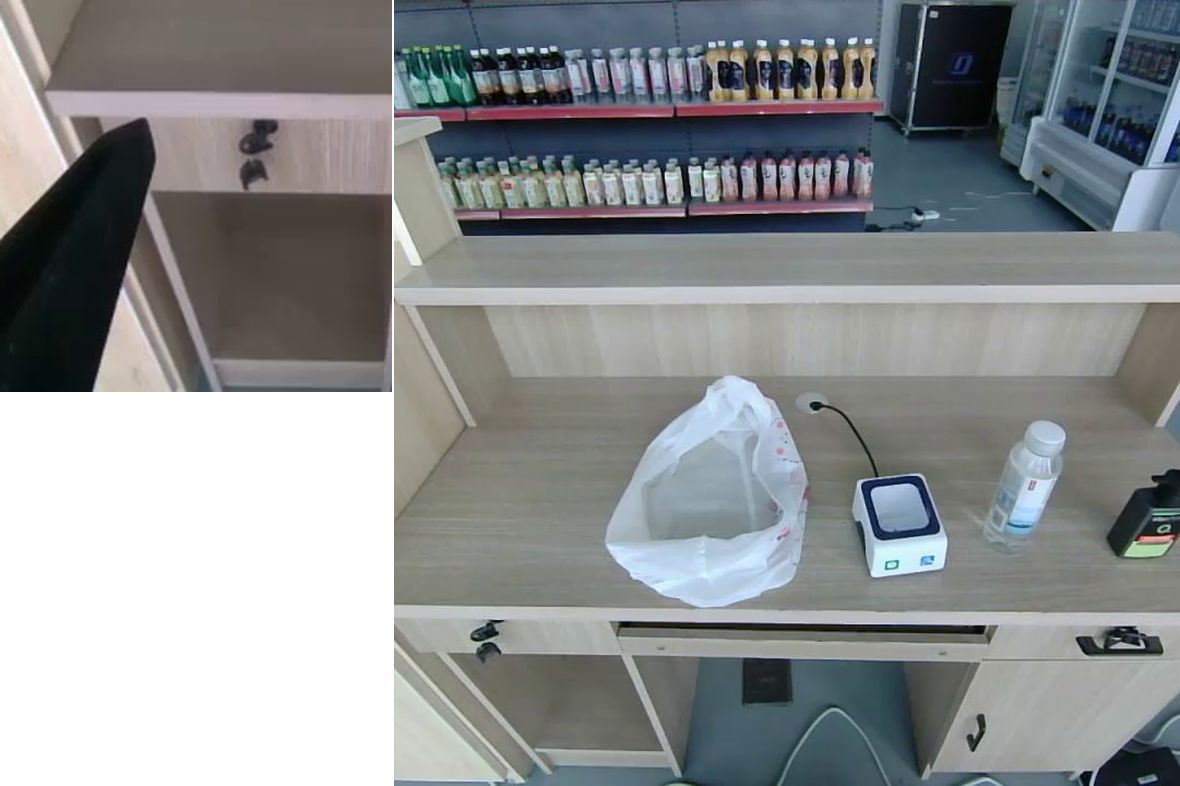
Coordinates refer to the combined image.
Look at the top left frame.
(1) How far is the point at (15, 340) from me, looking through this camera?
Solution: Approx. 9.0 cm.
(2) In this photo, does the point at (385, 110) lie less than 100 cm from the point the shot was taken from?
Solution: Yes.
(3) Camera distance of the point at (142, 267)?
Solution: Approx. 77.4 cm.
(4) is the camera less than 8 cm away from the point at (77, 360)
Solution: No.
(5) Tell me the distance from the viewpoint to the point at (166, 348).
Solution: Approx. 89.7 cm.
